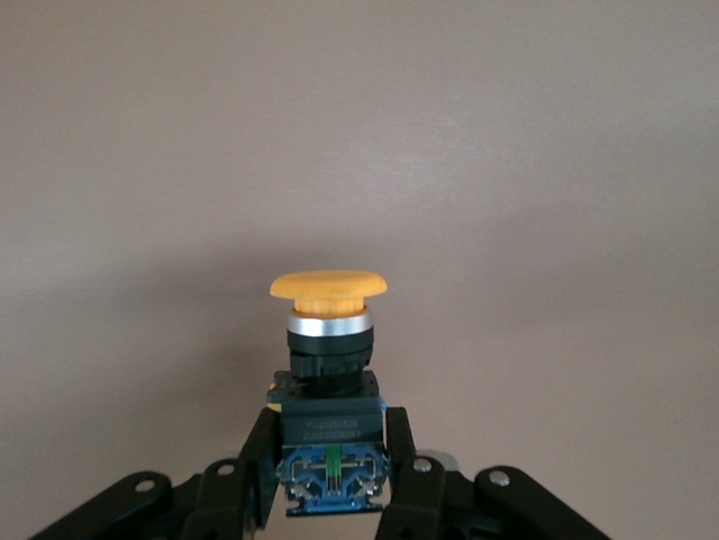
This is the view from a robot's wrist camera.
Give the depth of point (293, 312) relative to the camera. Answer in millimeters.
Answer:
151 millimeters
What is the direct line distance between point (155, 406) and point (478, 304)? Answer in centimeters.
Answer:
23.0 centimeters
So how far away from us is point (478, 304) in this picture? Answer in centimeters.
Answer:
30.0 centimeters
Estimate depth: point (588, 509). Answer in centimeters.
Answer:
32.7 centimeters
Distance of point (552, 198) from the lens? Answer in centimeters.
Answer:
29.5 centimeters
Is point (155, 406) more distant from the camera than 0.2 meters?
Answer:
Yes
